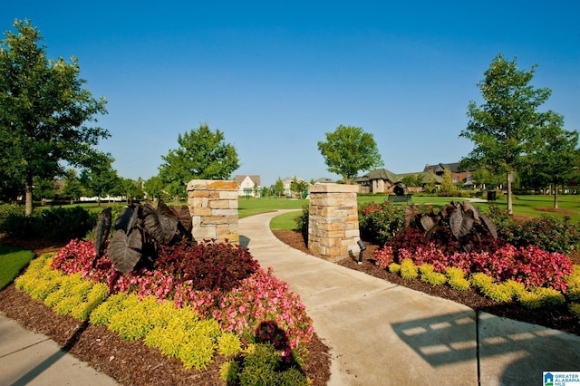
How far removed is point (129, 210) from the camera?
436cm

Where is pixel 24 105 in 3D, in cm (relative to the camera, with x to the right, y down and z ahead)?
(-944, -310, 943)

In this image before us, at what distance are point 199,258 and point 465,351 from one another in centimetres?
359

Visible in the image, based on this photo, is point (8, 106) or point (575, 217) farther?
point (575, 217)

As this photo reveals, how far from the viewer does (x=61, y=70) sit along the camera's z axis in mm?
10539

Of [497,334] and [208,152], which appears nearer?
[497,334]

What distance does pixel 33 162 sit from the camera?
9.69 meters

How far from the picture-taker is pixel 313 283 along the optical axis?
5324mm

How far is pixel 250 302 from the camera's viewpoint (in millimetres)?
3330

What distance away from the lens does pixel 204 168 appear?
22.3 m

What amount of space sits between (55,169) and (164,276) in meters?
10.7

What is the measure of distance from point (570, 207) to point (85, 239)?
29.2 m

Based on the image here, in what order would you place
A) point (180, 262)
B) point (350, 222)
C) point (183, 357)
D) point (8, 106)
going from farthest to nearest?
1. point (8, 106)
2. point (350, 222)
3. point (180, 262)
4. point (183, 357)

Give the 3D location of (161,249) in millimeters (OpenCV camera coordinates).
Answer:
(-2112, 933, 4379)

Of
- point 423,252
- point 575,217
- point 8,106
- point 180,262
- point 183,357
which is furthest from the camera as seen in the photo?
point 575,217

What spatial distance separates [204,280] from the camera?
142 inches

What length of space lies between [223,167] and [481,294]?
66.5 ft

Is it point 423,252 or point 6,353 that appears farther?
point 423,252

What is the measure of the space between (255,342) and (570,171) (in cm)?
2581

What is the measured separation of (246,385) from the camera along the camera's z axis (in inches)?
87.7

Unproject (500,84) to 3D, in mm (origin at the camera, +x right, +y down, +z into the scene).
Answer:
(11679, -6003, 14734)

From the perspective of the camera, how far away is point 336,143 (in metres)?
46.9

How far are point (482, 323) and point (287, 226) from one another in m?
10.6
